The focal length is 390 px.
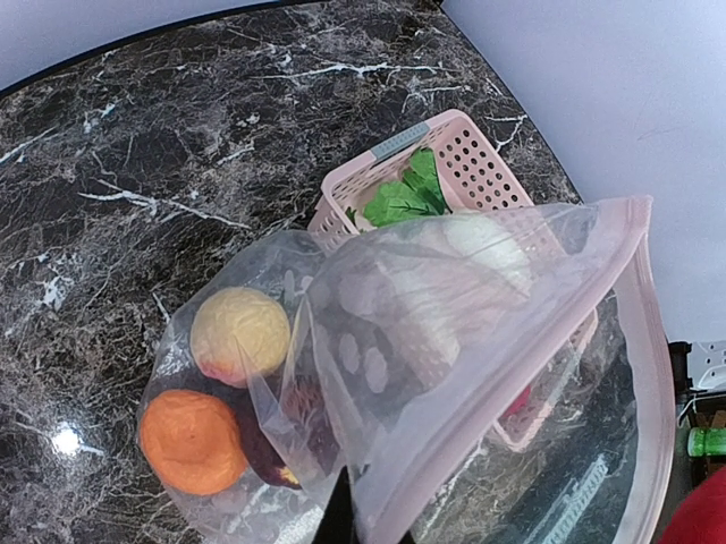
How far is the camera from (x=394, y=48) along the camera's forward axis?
0.50m

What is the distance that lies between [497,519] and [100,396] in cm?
43.0

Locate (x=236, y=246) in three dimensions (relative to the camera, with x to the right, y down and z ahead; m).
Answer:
(-0.106, -0.025, 0.344)

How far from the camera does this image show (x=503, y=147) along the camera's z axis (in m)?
0.53

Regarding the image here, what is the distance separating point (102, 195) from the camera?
0.995 ft

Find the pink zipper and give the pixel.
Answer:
(641,261)

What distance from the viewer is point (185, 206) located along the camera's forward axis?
33.3cm

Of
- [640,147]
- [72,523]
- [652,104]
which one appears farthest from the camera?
[640,147]

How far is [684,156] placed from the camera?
453 millimetres

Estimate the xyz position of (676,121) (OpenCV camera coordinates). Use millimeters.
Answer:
(515, -242, 436)

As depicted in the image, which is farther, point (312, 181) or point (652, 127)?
point (652, 127)

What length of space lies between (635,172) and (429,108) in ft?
1.29

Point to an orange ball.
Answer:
(191, 440)

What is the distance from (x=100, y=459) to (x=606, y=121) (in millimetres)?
819

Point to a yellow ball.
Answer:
(238, 334)

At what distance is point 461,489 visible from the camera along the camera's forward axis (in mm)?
360

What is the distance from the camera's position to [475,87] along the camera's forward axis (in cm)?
55.2

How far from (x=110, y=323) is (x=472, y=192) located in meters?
0.40

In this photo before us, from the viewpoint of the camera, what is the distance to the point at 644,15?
0.39 meters

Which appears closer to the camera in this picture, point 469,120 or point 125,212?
point 125,212
